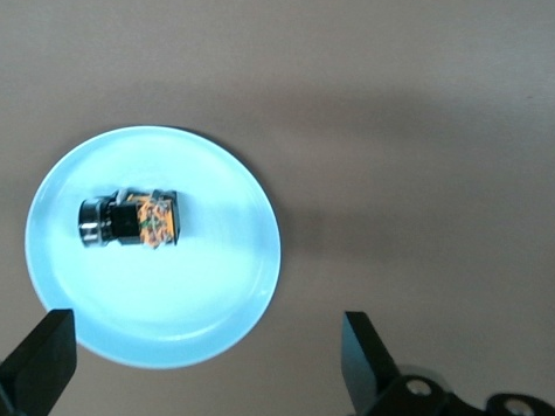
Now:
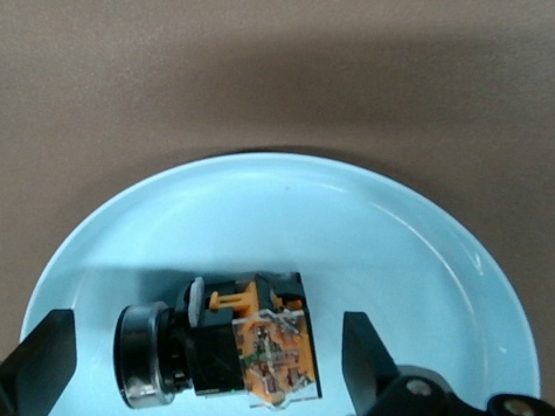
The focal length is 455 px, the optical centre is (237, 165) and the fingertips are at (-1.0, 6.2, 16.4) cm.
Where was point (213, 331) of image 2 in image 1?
[127, 208]
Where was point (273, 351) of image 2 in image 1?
[155, 220]
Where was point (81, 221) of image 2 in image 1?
[66, 155]
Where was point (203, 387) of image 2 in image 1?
[120, 235]
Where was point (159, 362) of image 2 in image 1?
[100, 224]
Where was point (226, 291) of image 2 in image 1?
[137, 194]
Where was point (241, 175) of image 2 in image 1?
[154, 139]
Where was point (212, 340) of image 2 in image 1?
[126, 212]
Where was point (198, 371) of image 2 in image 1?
[118, 226]
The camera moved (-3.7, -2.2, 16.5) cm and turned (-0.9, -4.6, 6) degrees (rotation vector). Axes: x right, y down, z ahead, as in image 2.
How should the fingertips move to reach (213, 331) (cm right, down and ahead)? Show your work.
In image 1: (127, 208)
Lens distortion: small
Corrected for the turn = (127, 208) rotated by (0.9, 4.6, -6) degrees = (170, 209)
Parallax in y = 209 - 331 = -122 px
Pixels from centre = 209 - 165 = 44 px
Depth = (focal length × move down - pixels from centre × move ahead) / parallax = (455 × (-2.2) - 44 × 16.5) / (-122) = (-1001 - 726) / (-122) = -1727 / (-122) = 14.2 cm
Right of the camera = (x - centre x) × depth / focal length = (213 - 237) × 14.2 / 455 = -0.7 cm
Down from the camera = (y - centre y) × depth / focal length = (331 - 165) × 14.2 / 455 = 5.2 cm
Offset = (right, down, depth) - fingertips = (-0.7, 5.2, 14.2) - (-1.0, 6.2, 16.4) = (0.3, -1.0, -2.2) cm
Is that point where the fingertips would close? maybe
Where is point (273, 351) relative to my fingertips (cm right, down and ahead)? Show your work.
In image 1: (155, 220)
Lens distortion: small
Corrected for the turn = (155, 220) rotated by (0.9, 4.6, -6) degrees = (198, 218)
Parallax in y = 218 - 351 = -133 px
Pixels from centre = 218 - 165 = 53 px
Depth = (focal length × move down - pixels from centre × move ahead) / parallax = (455 × (-2.2) - 53 × 16.5) / (-133) = (-1001 - 874.5) / (-133) = -1875.5 / (-133) = 14.1 cm
Right of the camera = (x - centre x) × depth / focal length = (273 - 237) × 14.1 / 455 = 1.1 cm
Down from the camera = (y - centre y) × depth / focal length = (351 - 165) × 14.1 / 455 = 5.8 cm
Offset = (right, down, depth) - fingertips = (1.1, 5.8, 14.1) - (-1.0, 6.2, 16.4) = (2.1, -0.4, -2.3) cm
Is that point where the fingertips would close? maybe
